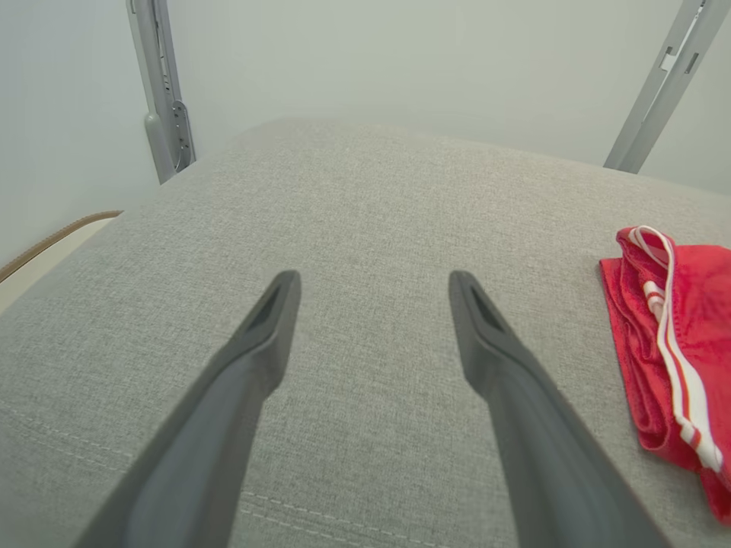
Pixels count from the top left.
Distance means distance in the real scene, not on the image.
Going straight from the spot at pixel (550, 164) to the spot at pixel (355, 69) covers nineteen inches.
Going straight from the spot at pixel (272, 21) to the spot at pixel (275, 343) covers thirty-three inches.
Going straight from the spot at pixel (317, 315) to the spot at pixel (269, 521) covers four inches.
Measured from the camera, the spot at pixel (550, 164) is eighteen inches away.
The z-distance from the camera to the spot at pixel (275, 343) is three inches.
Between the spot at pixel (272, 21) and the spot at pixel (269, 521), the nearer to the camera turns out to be the spot at pixel (269, 521).
